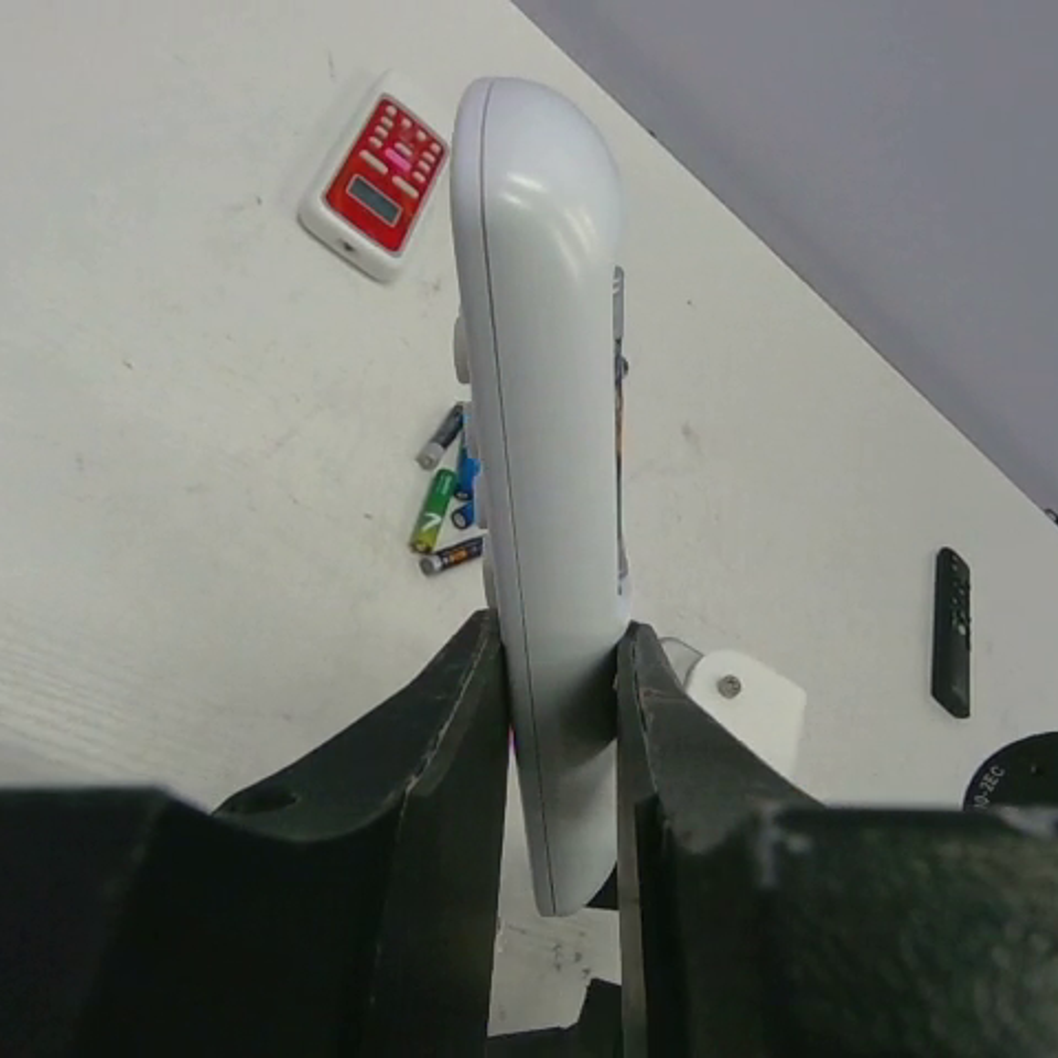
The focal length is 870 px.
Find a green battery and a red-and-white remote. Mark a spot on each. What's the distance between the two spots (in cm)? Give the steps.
Green battery: pixel (441, 494), depth ≈ 40.2 cm
Red-and-white remote: pixel (366, 199), depth ≈ 42.3 cm
Offset across the image ≈ 15.1 cm
Depth offset = 42.3 − 40.2 = 2.1 cm
Straight-line distance = √(offset across the image² + depth offset²) = √(15.1² + 2.1²) = 15.2 cm
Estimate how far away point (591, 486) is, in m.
0.112
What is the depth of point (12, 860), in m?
0.033
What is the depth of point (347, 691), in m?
0.346
